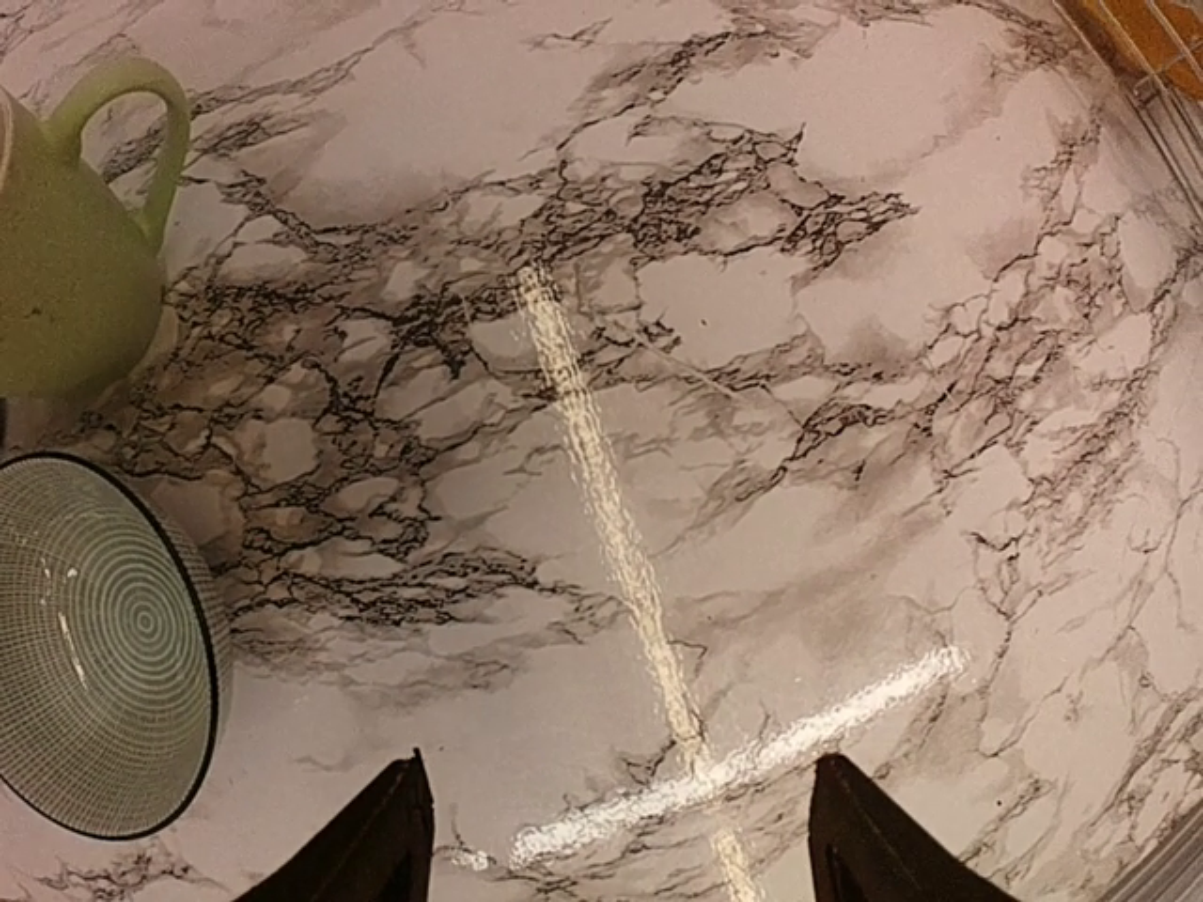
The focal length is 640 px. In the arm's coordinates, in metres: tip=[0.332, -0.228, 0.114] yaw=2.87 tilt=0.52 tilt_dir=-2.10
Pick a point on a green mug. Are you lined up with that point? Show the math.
Green mug: at (81, 280)
Going straight down, the gripper lands at: (574, 652)
Gap right in the picture: about -0.141 m
Gap up in the picture: about 0.109 m
Picture right, in the arm's axes = (cos(yaw), sin(yaw)) = (cos(2.87), sin(2.87)) = (-0.963, 0.268)
Picture up, in the arm's axes = (-sin(yaw), cos(yaw)) = (-0.268, -0.963)
Move = gap right * picture right + gap up * picture up = -0.141 * (-0.963, 0.268) + 0.109 * (-0.268, -0.963) = (0.107, -0.143) m
Goal = tip + move = (0.332, -0.228) + (0.107, -0.143) = (0.439, -0.371) m
Distance to move = sqrt(0.107^2 + (-0.143)^2) = 0.179 m
Lined up (within 0.02 m)? 0.179 >= 0.02, so no
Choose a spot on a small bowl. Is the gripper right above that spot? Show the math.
Small bowl: at (115, 624)
Going straight down, the gripper lands at: (574, 652)
Gap right in the picture: about -0.170 m
Gap up in the picture: about 0.004 m
Picture right, in the arm's axes = (cos(yaw), sin(yaw)) = (cos(2.87), sin(2.87)) = (-0.963, 0.268)
Picture up, in the arm's axes = (-sin(yaw), cos(yaw)) = (-0.268, -0.963)
Move = gap right * picture right + gap up * picture up = -0.170 * (-0.963, 0.268) + 0.004 * (-0.268, -0.963) = (0.163, -0.049) m
Goal = tip + move = (0.332, -0.228) + (0.163, -0.049) = (0.495, -0.277) m
Distance to move = sqrt(0.163^2 + (-0.049)^2) = 0.170 m
Lined up (within 0.02 m)? 0.170 >= 0.02, so no
